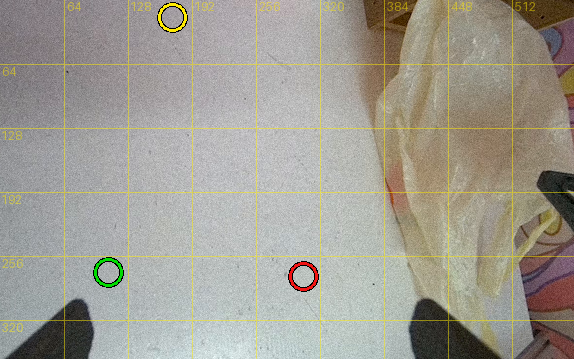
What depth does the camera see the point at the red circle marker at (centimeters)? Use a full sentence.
In this image, the depth of the point at the red circle marker is roughly 35 centimetres.
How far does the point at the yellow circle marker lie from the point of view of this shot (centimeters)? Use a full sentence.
From the lens, the point at the yellow circle marker is about 27 centimetres away.
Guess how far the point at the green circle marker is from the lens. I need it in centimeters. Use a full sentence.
Judging by eye, the point at the green circle marker is 24 centimetres from the camera.
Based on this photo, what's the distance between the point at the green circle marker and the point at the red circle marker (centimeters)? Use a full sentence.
distance from the point at the green circle marker to the point at the red circle marker is roughly 18 centimetres
